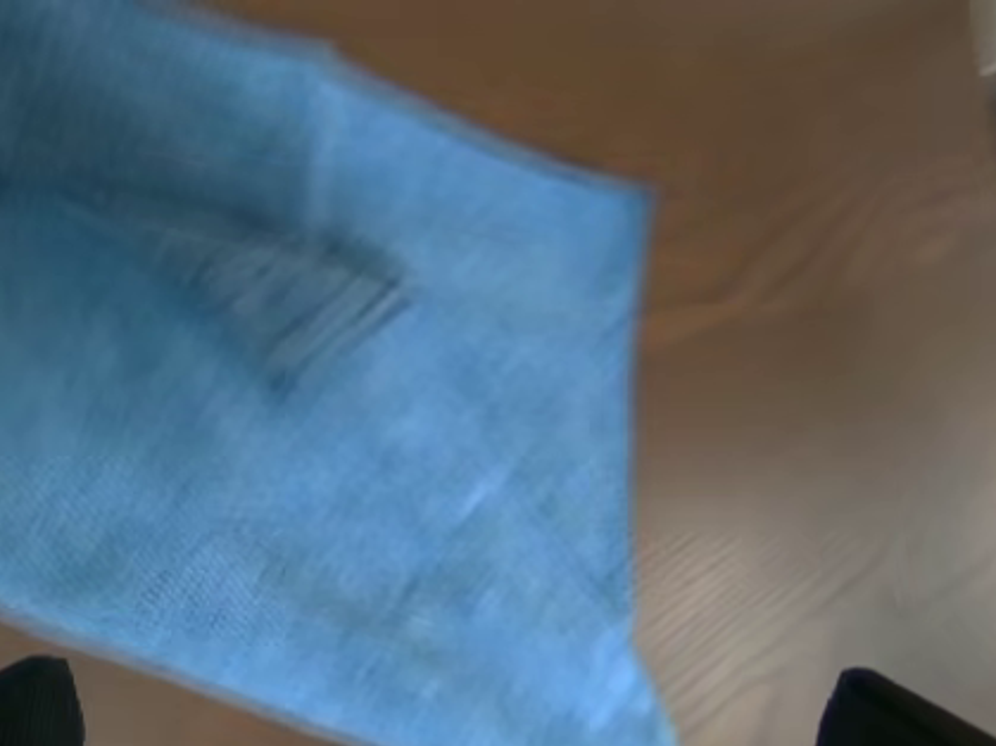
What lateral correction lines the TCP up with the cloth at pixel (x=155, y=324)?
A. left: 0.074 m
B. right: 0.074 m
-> A
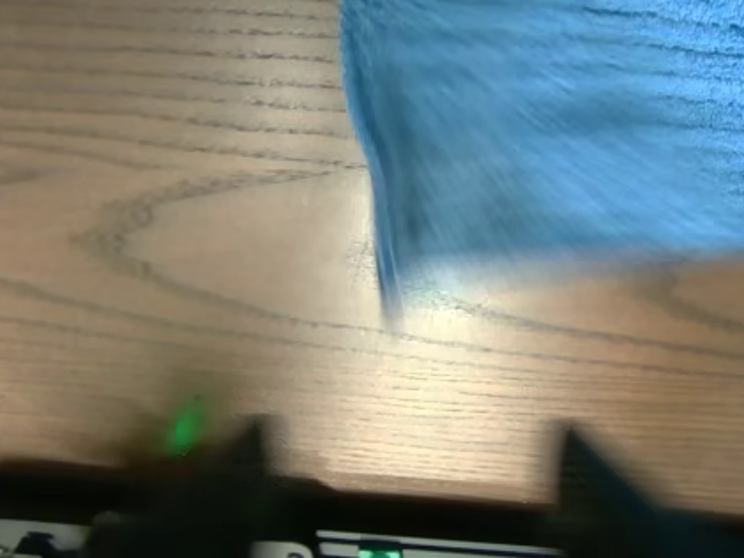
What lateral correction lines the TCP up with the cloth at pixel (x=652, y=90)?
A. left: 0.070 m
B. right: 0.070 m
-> B
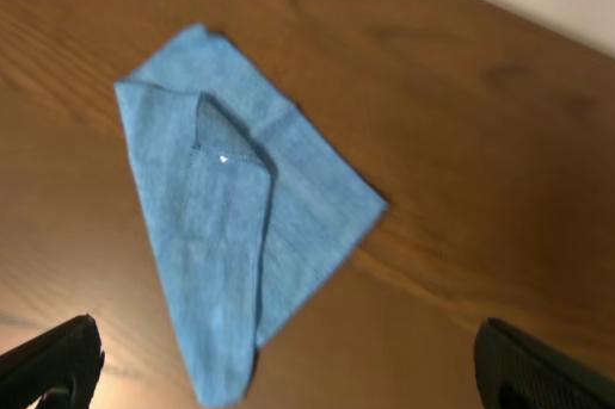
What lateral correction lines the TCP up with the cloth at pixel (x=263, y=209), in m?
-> left: 0.020 m
